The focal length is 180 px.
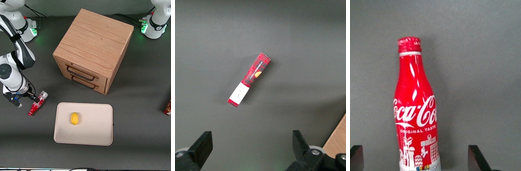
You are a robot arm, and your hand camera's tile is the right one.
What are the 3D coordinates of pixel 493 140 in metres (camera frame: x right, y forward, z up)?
(0.081, 0.252, -0.077)

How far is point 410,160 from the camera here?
20.3 centimetres

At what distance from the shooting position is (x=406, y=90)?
19.9 centimetres

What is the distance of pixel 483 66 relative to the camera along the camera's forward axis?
0.246 metres

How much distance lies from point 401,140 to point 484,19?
189 mm

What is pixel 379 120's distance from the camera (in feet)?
0.811

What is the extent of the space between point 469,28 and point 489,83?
3.14 inches

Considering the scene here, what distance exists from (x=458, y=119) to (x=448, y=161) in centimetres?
6.2

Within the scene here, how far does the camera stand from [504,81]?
0.812 ft

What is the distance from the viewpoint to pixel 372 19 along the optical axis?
239 mm

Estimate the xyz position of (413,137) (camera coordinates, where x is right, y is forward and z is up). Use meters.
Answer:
(-0.025, 0.199, -0.058)

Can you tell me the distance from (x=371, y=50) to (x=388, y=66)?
0.105ft

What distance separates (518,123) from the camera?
0.825 ft

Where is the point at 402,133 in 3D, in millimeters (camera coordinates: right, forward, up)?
(-39, 203, -55)

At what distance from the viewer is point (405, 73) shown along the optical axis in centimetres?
20.4

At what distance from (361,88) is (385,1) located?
0.405 ft

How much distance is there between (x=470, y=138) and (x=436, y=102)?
0.069 metres

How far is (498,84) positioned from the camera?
0.248 metres
